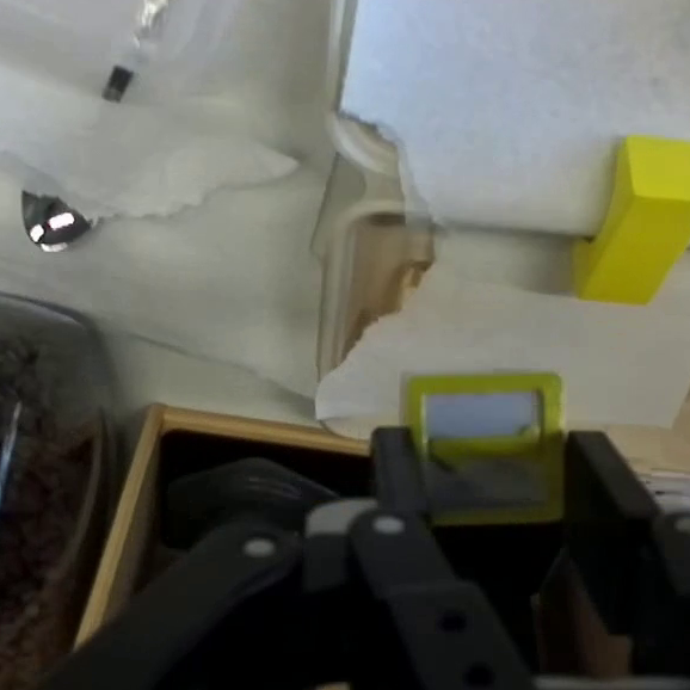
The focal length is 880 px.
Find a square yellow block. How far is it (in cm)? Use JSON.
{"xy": [663, 184], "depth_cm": 30.0}
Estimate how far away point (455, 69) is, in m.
0.30
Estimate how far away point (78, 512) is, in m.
0.39
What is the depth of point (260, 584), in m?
0.11
